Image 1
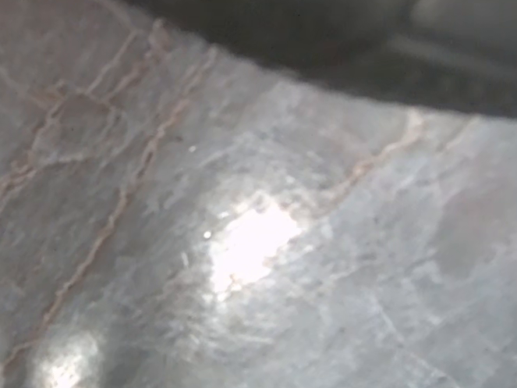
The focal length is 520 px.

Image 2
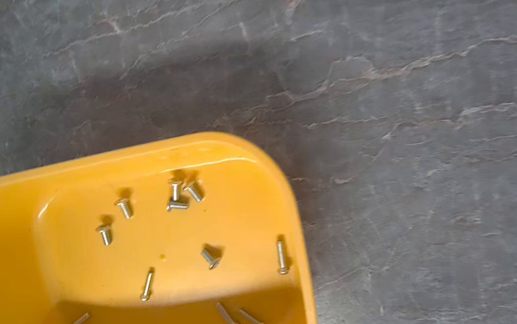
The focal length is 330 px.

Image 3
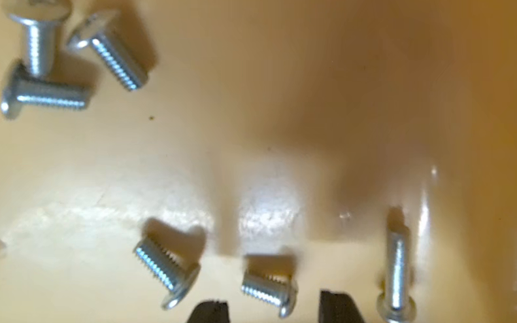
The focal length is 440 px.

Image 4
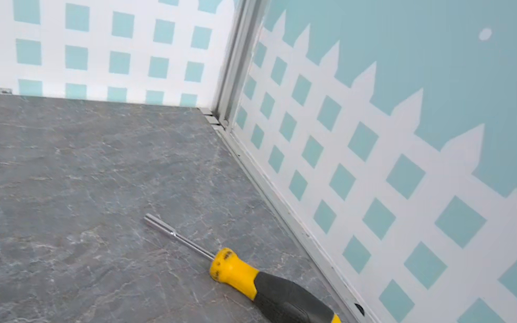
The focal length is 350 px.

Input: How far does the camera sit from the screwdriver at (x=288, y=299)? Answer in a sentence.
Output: I'd estimate 26.4cm.
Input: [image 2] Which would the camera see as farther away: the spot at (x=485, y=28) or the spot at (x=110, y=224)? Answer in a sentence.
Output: I think the spot at (x=110, y=224).
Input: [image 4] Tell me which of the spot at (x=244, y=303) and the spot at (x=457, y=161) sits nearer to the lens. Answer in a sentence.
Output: That would be the spot at (x=244, y=303).
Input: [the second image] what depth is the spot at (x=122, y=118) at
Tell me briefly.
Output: Roughly 26.6cm from the viewpoint.
